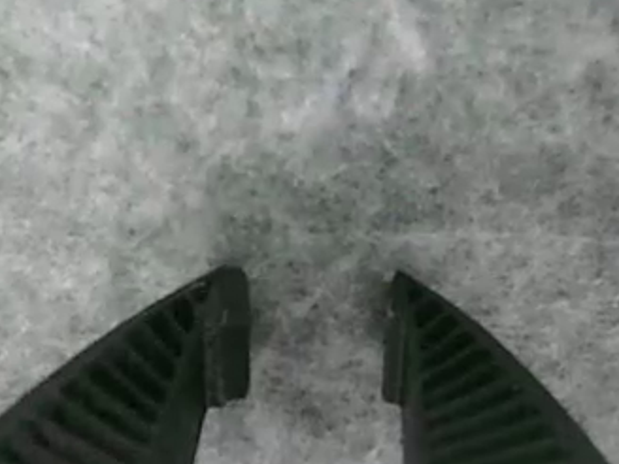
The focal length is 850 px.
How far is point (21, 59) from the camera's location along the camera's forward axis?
13.7 cm

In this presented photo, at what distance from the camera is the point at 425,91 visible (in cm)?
14.2

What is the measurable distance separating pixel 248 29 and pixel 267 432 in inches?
2.90

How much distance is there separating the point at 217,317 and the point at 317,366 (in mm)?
42

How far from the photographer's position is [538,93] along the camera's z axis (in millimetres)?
142

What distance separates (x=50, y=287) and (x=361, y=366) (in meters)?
0.06

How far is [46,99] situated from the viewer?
5.47 inches

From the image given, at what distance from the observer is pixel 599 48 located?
140 millimetres

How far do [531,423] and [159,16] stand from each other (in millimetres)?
82

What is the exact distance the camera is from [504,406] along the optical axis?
10.4 cm

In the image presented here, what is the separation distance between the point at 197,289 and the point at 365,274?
0.124 feet

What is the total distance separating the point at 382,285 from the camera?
0.15 meters

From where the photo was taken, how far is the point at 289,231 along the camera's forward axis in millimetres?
149

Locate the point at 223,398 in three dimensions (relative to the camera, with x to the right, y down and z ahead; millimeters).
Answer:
(-12, 24, 124)

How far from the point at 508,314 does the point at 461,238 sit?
1.6 cm

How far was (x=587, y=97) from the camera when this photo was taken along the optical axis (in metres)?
0.14

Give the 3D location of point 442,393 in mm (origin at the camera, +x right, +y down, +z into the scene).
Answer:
(16, 20, 108)

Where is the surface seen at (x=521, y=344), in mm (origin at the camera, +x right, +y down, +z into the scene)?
(38, 20, 156)
